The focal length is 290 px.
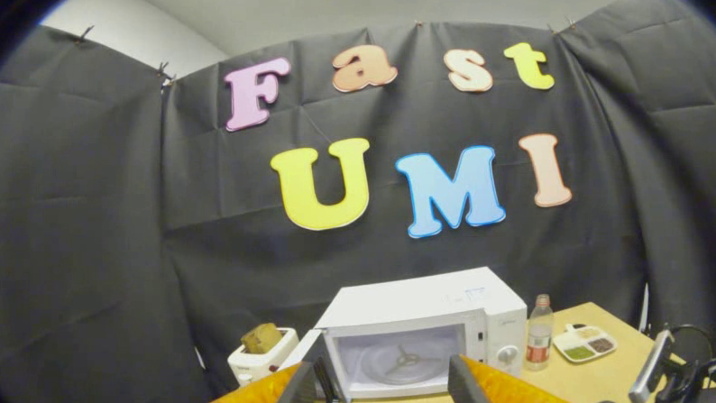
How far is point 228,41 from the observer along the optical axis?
5.733ft

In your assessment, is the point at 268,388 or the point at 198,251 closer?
the point at 268,388

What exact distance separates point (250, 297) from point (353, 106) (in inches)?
35.47

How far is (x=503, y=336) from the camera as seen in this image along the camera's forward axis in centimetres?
45.8

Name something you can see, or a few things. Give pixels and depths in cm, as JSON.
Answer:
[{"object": "toaster", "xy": [261, 352], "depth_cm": 63.4}, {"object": "microwave", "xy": [430, 306], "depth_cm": 55.4}]

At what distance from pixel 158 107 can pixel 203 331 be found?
1112mm

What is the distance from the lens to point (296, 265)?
0.976 m

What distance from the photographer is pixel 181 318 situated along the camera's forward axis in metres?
0.875

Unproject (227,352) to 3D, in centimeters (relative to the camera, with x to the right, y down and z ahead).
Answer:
(-54.7, 67.1, 93.7)

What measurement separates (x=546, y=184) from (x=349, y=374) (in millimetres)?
1018

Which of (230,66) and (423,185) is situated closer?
(423,185)

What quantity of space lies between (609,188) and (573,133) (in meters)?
0.304

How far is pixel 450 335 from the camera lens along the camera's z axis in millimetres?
735

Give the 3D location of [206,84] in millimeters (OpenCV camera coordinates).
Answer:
(-706, -642, 1113)

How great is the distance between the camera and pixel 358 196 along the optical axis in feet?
3.291

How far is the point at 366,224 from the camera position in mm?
1000

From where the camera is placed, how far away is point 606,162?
2.871 ft

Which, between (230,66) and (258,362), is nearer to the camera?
(258,362)
